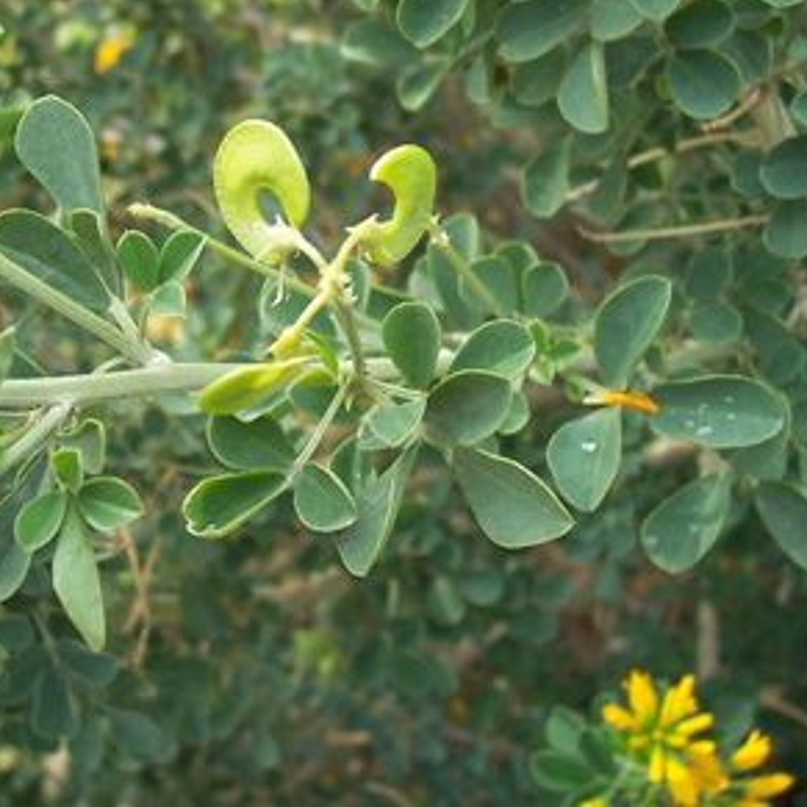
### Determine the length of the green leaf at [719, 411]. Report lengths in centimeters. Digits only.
1.4

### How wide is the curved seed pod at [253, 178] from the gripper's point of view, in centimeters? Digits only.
0.9

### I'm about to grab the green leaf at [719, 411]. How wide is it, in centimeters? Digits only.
0.8

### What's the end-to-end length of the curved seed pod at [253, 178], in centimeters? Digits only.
1.4

